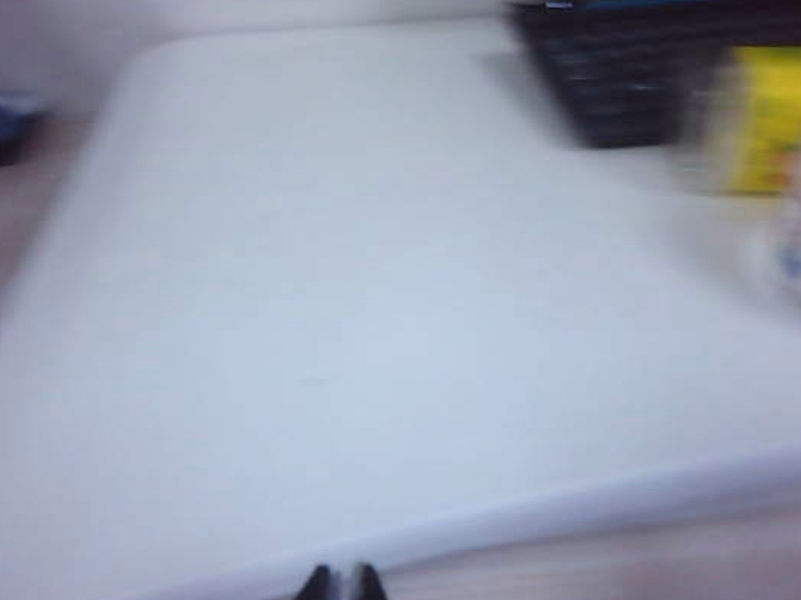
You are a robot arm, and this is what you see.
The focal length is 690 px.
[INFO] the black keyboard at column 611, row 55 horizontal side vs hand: Right
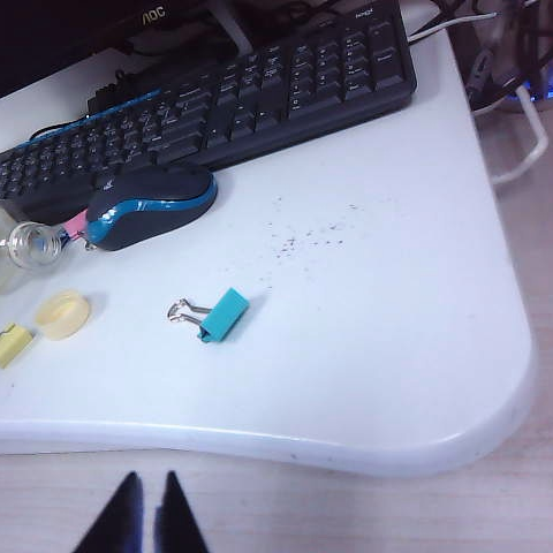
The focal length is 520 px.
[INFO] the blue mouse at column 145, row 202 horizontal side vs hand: Left
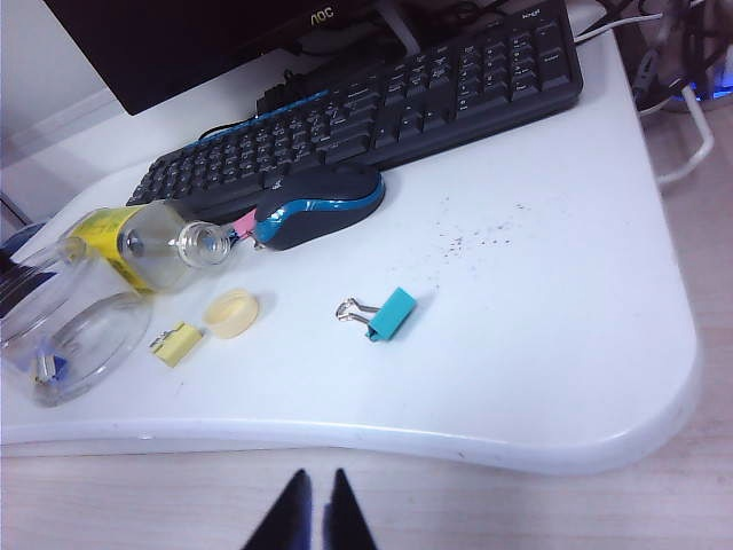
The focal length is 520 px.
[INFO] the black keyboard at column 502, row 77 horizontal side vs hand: Right
